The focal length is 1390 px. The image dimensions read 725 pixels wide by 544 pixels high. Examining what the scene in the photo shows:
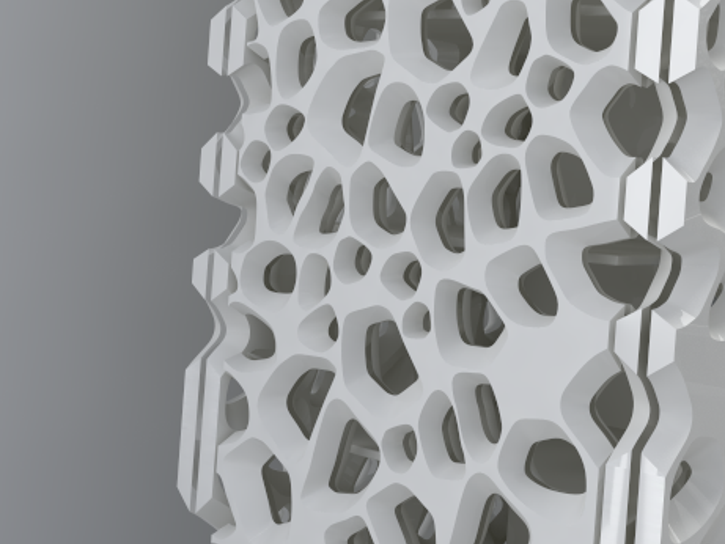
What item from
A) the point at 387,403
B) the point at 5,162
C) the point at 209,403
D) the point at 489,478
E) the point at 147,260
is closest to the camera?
the point at 489,478

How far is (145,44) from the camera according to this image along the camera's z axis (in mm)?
4358

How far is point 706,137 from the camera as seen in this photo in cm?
248

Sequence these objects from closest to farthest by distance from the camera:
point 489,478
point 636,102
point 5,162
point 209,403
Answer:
point 489,478 < point 209,403 < point 636,102 < point 5,162

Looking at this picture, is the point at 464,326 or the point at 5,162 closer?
the point at 464,326

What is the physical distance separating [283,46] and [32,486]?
181cm

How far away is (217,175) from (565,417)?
3.66 ft

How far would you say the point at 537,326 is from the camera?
2.63 meters

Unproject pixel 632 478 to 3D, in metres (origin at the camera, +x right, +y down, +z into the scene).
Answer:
(0.49, 0.37, 2.54)

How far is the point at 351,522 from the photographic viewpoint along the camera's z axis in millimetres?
2956

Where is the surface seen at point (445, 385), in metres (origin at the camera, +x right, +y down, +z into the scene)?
(0.16, 0.22, 2.77)

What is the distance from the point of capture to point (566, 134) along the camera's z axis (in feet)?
8.43

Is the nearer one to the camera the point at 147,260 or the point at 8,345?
the point at 8,345

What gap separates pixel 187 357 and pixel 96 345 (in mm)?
383

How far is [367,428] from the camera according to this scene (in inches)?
114

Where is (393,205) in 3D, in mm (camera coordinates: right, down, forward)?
(85, -180, 3741)

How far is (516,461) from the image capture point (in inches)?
106

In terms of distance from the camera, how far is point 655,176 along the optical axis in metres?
2.53

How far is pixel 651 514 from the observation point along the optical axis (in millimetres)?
2466

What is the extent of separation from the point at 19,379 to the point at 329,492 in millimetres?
1466

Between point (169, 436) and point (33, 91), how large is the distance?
1.24m

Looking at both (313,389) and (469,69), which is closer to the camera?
(469,69)

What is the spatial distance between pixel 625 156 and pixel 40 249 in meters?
2.16
